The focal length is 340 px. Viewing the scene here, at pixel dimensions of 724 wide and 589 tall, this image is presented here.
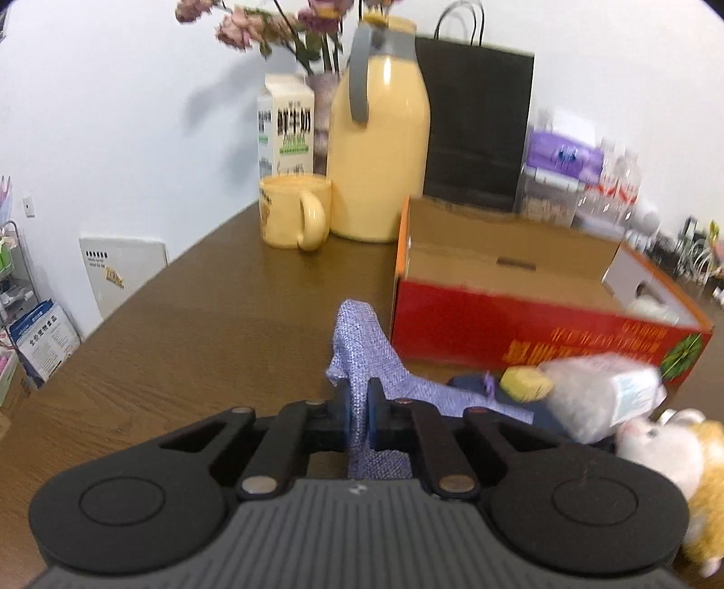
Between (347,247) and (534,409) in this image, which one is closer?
(534,409)

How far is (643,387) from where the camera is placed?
0.157 m

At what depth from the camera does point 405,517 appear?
5.0cm

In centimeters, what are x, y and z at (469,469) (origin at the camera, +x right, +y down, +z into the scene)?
(2.3, 3.6, 6.4)

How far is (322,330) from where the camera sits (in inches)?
11.08

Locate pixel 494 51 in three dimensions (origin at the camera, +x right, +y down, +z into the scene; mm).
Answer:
(217, -406, 403)

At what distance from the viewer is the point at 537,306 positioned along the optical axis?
0.206 meters

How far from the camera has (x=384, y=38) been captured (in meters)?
0.330

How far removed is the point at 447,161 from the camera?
520 mm

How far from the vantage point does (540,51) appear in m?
0.457

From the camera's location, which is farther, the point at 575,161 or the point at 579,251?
the point at 575,161

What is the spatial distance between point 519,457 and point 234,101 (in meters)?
0.780

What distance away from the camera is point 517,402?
0.582 ft

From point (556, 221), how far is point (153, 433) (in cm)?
62.0

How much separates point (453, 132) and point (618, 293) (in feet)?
1.184

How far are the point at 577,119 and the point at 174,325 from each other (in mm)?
714

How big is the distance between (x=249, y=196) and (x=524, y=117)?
0.589 m

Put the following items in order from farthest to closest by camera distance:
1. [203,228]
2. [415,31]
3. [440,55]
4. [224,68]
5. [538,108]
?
1. [203,228]
2. [224,68]
3. [538,108]
4. [440,55]
5. [415,31]

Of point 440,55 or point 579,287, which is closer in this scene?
point 579,287

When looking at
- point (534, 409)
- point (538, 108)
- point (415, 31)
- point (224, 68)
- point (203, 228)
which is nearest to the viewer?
point (534, 409)

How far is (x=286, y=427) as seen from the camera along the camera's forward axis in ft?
0.274

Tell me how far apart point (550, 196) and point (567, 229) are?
0.144m

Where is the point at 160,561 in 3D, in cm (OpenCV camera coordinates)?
(-3.1, 4.0, 3.3)
